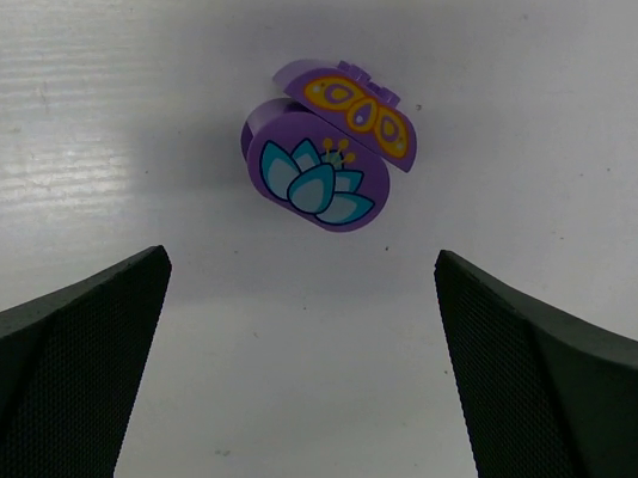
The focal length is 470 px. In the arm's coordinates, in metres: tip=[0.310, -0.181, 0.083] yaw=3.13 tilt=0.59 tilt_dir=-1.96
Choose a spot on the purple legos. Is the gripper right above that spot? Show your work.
Purple legos: at (326, 151)
Going straight down, the gripper lands at: (278, 211)
Offset right in the picture ≈ 0.019 m
Offset up in the picture ≈ 0.024 m
Picture right, in the arm's axes = (cos(yaw), sin(yaw)) = (cos(3.13), sin(3.13)) = (-1.000, 0.012)
Picture up, in the arm's axes = (-sin(yaw), cos(yaw)) = (-0.012, -1.000)
Move = offset right · picture right + offset up · picture up = 0.019 · (-1.000, 0.012) + 0.024 · (-0.012, -1.000) = (-0.019, -0.024) m
New position = tip + move = (0.310, -0.181) + (-0.019, -0.024) = (0.291, -0.205) m
Distance to move = √((-0.019)² + (-0.024)²) = 0.031 m
Lined up (within 0.02 m)? 0.031 ≥ 0.02, so no
